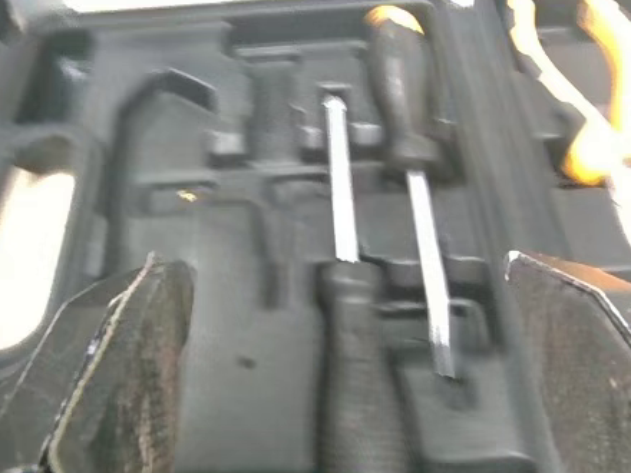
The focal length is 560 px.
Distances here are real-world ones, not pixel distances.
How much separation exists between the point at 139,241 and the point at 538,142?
5.72 inches

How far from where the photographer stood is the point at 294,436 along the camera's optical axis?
0.512ft

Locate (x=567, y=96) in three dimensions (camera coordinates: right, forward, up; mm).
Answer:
(92, 205, 51)

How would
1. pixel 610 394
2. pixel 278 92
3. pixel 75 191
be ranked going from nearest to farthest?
1. pixel 610 394
2. pixel 75 191
3. pixel 278 92

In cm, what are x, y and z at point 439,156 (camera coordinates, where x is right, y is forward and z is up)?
(4.4, 20.1, 2.8)

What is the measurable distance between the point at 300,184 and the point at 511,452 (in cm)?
11.5

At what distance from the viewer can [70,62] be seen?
0.828ft

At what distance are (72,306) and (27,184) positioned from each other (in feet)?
0.533

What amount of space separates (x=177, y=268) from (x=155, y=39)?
0.599 ft

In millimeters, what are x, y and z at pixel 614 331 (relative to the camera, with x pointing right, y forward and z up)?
(36, 69, -12)

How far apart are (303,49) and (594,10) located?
4.88 inches

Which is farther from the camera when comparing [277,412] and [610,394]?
[277,412]

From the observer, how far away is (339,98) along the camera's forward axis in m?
0.224

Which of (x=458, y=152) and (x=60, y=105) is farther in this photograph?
(x=60, y=105)

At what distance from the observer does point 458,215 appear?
19.0 centimetres

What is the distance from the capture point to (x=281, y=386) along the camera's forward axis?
0.534ft

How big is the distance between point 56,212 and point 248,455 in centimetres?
12.0

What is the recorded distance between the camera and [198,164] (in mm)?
222

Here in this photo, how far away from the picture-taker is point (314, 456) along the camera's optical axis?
6.05 inches

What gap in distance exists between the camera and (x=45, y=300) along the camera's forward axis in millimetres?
186

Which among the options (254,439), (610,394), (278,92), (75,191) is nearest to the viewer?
(610,394)

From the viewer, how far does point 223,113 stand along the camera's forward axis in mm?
221

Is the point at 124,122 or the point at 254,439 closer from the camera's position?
the point at 254,439
